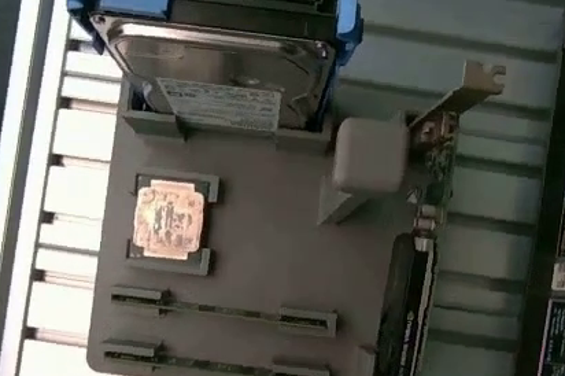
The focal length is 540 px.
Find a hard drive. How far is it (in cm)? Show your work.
Location: (211, 54)
Endpoints: (91, 33), (338, 68)
Apparent size = sqrt((338 - 91)^2 + (68 - 33)^2) = 249 px
Real size: about 10.8 cm
Depth = focal length * real size / apparent size = 540 * 10.8 / 249 = 23.4 cm
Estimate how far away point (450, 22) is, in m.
0.366
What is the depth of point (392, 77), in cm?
36.6
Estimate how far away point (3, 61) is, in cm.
120.2
